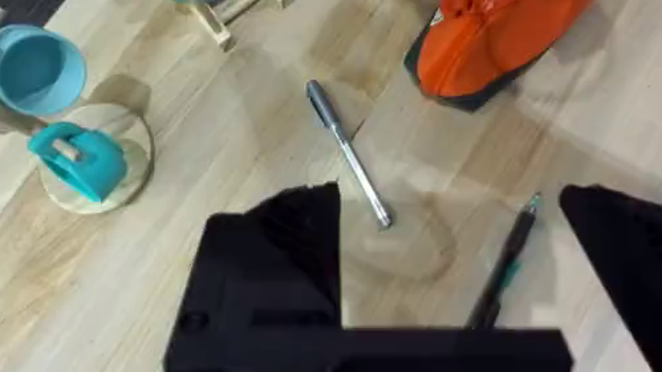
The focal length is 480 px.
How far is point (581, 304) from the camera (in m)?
0.368
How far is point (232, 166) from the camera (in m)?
0.419
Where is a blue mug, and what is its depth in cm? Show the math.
Pixel: (31, 63)
Endpoints: (19, 25), (19, 110)
Span in pixels = 110 - 25 = 85 px
True span ≈ 5.4 cm
Depth = focal length × true span / span in pixels = 480 × 5.4 / 85 = 30.5 cm
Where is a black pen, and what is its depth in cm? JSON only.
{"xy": [484, 314], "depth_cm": 36.8}
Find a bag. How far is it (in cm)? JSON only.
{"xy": [487, 35], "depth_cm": 34.4}
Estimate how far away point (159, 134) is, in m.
0.432
